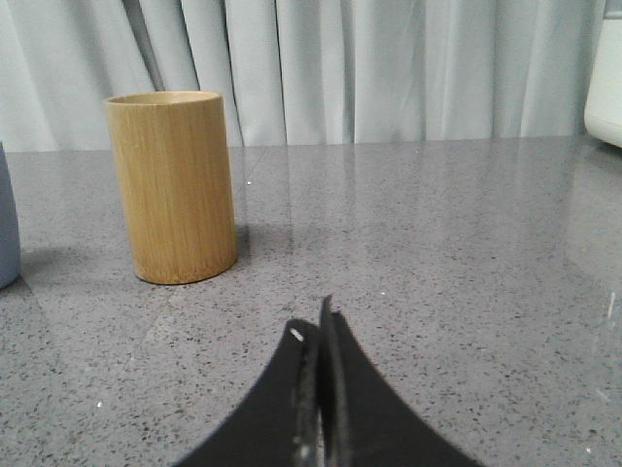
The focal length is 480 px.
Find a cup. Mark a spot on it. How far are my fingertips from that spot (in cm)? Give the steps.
Where the fingertips would meet: pixel (320, 353), depth ≈ 11.7 cm
Cup: pixel (167, 133), depth ≈ 30.8 cm
Forward = object depth − fingertip depth = 30.8 − 11.7 = 19.1 cm
Right of the fingertips ≈ -9.3 cm
Down from the fingertips ≈ -8.9 cm
Distance = √(forward² + right² + down²) = √(19.1² + (-9.3)² + (-8.9)²) = 23.0 cm
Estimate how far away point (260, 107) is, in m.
0.749
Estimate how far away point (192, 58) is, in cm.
73.9
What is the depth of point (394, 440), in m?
0.066
